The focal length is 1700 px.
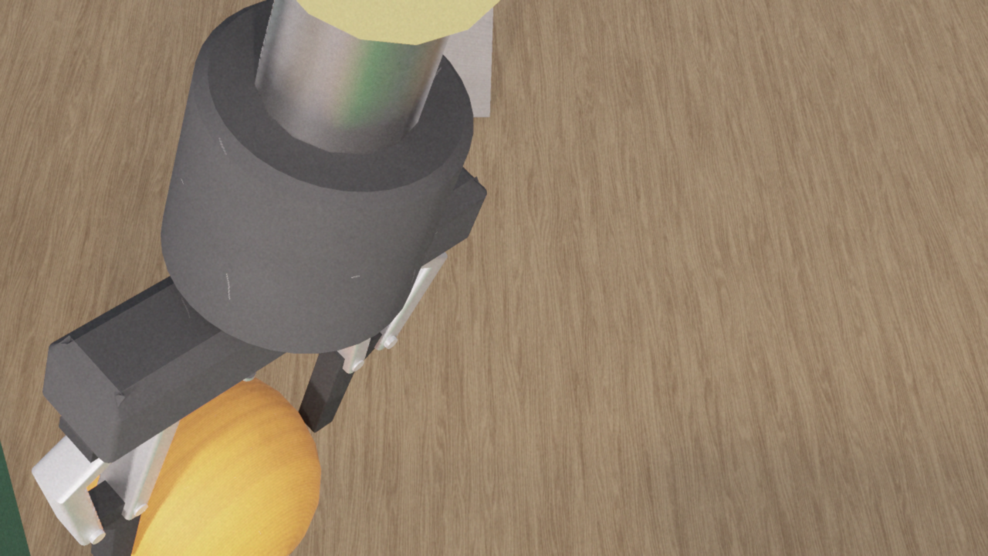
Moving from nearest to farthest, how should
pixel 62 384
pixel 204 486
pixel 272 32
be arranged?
1. pixel 272 32
2. pixel 62 384
3. pixel 204 486

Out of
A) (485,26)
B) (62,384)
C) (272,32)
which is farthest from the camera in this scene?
(485,26)

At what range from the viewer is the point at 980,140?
255.1 centimetres

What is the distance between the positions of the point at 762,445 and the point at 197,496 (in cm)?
164.8

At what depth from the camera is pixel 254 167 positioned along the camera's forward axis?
0.382 meters

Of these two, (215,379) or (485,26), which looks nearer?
(215,379)

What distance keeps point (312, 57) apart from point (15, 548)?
1223 mm

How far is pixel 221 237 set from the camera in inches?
15.84

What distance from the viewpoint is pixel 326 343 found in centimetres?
42.7

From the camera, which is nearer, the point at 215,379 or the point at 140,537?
the point at 215,379

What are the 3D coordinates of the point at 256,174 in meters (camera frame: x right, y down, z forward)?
(-0.053, -0.023, 0.382)

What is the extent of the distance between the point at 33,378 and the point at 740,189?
1021mm

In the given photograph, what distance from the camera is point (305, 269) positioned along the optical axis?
0.401m

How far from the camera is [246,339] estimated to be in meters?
0.425

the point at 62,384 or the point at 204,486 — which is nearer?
the point at 62,384

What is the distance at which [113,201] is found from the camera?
94.42 inches

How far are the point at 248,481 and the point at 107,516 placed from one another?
5.3 cm

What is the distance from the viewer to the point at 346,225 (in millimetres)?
388

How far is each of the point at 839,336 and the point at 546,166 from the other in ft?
1.669

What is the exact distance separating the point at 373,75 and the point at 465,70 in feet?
7.022

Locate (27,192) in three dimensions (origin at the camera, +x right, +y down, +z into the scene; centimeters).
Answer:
(-66.2, -12.1, 240.7)

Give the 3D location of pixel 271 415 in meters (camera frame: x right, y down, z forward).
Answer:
(-0.070, 0.043, 0.534)

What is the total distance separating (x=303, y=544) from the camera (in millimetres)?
1970
